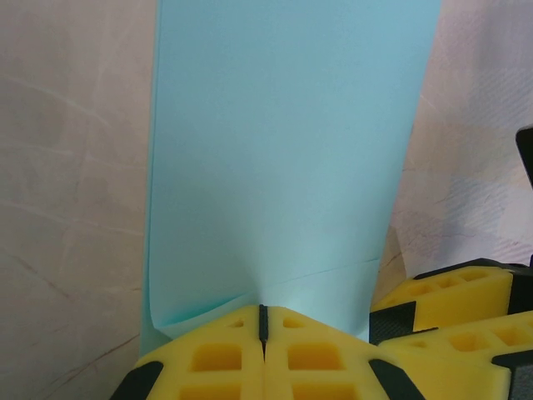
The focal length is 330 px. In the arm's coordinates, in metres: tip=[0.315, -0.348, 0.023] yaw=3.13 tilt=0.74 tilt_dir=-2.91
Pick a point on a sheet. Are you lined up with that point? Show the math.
Sheet: pixel (283, 150)
Spot straight below the gripper: (256, 319)
Error right in the image: about 0.008 m
Error up in the image: about 0.048 m
Image right, in the arm's axes = (cos(yaw), sin(yaw)) = (cos(3.13), sin(3.13)) = (-1.000, 0.012)
Image up, in the arm's axes = (-sin(yaw), cos(yaw)) = (-0.012, -1.000)
Move = error right * image right + error up * image up = 0.008 * (-1.000, 0.012) + 0.048 * (-0.012, -1.000) = (-0.009, -0.048) m
Target = tip + move = (0.315, -0.348) + (-0.009, -0.048) = (0.306, -0.396) m
Distance to move = sqrt((-0.009)^2 + (-0.048)^2) = 0.049 m
Lined up (within 0.02 m)? 0.049 >= 0.02, so no
